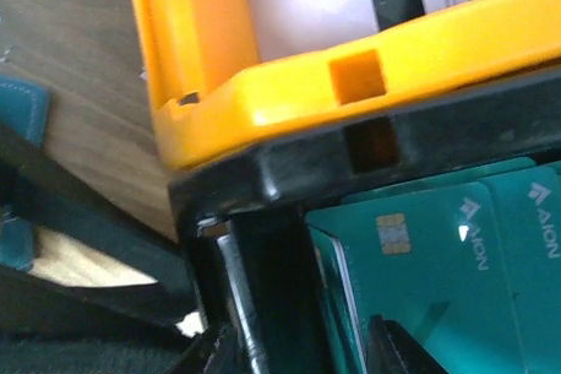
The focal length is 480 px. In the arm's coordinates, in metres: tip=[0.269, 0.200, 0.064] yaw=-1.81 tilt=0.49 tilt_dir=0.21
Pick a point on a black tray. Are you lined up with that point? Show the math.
Black tray: pixel (276, 188)
Spot straight below the gripper: (333, 302)
Offset right in the picture: about 0.002 m
Offset up in the picture: about 0.033 m
Picture right, in the arm's axes = (cos(yaw), sin(yaw)) = (cos(-1.81), sin(-1.81)) = (-0.237, -0.972)
Picture up, in the arm's axes = (-sin(yaw), cos(yaw)) = (0.972, -0.237)
Move = offset right * picture right + offset up * picture up = 0.002 * (-0.237, -0.972) + 0.033 * (0.972, -0.237) = (0.032, -0.010) m
New position = tip + move = (0.269, 0.200) + (0.032, -0.010) = (0.301, 0.190) m
Distance to move = sqrt(0.032^2 + (-0.010)^2) = 0.034 m
Lined up (within 0.02 m)? 0.034 >= 0.02, so no
